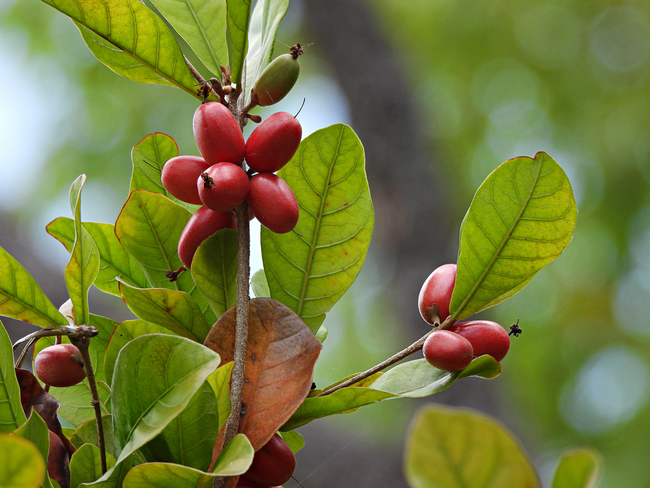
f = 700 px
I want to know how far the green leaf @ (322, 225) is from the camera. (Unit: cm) The green leaf @ (322, 225) sits about 25.2 cm away.
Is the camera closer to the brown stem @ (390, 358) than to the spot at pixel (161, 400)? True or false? false
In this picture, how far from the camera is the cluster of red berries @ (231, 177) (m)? Somewhere near 0.212 m.
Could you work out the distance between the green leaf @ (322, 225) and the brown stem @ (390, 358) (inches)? They're about 2.1 in apart.
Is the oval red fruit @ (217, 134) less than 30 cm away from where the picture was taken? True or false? true
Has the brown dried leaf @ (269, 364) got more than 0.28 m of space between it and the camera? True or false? false
